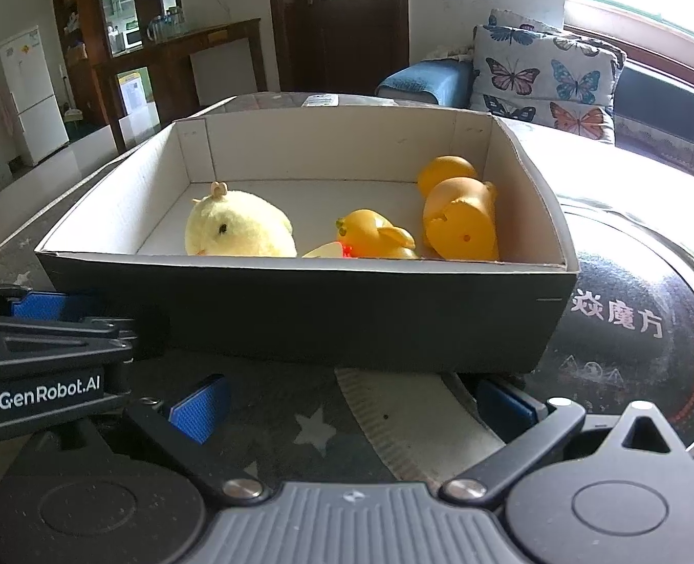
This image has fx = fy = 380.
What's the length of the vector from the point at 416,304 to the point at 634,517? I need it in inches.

Around 4.5 inches.

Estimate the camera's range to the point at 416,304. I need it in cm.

14.8 centimeters.

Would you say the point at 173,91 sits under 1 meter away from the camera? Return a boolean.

false

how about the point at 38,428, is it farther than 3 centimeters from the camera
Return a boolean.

true

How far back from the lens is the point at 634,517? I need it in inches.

1.5 inches.

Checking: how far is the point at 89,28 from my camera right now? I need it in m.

Somewhere near 2.568 meters.

